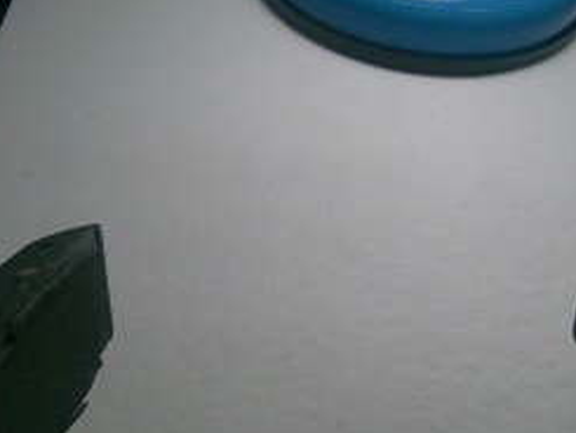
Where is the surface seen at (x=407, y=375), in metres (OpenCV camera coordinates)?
(0.028, 0.037, 0.118)

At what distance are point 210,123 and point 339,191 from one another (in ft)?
0.16

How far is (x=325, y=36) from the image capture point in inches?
7.37

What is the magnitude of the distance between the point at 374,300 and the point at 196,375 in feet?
0.16

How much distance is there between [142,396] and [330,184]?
7.8 cm

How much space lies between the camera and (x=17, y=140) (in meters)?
0.16

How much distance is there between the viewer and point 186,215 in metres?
0.14

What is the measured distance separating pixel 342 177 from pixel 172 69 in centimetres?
7.3

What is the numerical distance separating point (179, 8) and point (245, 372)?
148mm

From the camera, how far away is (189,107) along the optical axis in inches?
6.62

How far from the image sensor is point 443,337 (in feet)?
0.41

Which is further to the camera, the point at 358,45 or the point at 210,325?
the point at 358,45

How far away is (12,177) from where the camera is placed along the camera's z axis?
0.15m

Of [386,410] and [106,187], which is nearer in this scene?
[386,410]

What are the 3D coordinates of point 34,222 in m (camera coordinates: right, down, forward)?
(-0.069, 0.002, 0.138)

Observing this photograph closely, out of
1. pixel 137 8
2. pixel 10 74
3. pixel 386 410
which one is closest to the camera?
pixel 386 410

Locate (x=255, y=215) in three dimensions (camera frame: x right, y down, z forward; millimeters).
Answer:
(-9, 0, 143)

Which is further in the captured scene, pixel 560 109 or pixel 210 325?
pixel 560 109

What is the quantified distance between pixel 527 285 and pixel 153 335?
9.7 centimetres

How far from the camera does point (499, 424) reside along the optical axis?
0.368 ft

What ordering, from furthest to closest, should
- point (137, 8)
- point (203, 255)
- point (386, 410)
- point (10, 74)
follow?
point (137, 8)
point (10, 74)
point (203, 255)
point (386, 410)

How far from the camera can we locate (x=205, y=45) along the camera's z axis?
0.616ft

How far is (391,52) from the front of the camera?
18.0cm
